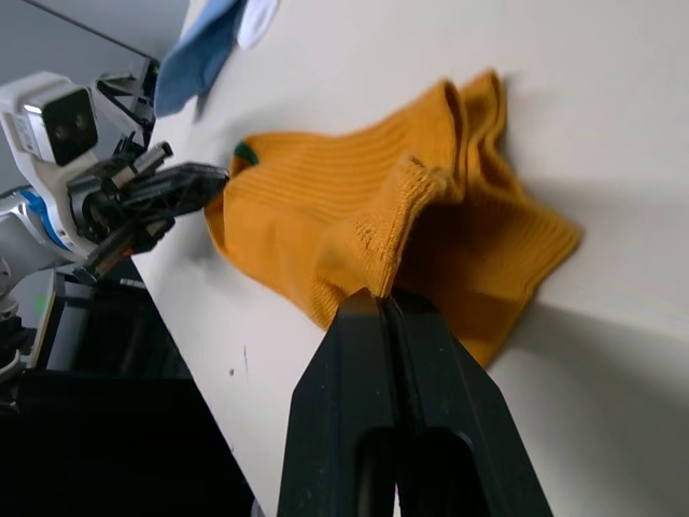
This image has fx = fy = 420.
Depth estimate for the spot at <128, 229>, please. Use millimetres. Approximately 271 millimetres.
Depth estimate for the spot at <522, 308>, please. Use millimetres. Approximately 104 millimetres.
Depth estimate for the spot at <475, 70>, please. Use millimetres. Approximately 138 millimetres.
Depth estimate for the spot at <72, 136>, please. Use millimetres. Approximately 257 millimetres.
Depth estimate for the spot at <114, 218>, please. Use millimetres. Approximately 271 millimetres.
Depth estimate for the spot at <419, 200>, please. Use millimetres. Approximately 93 millimetres.
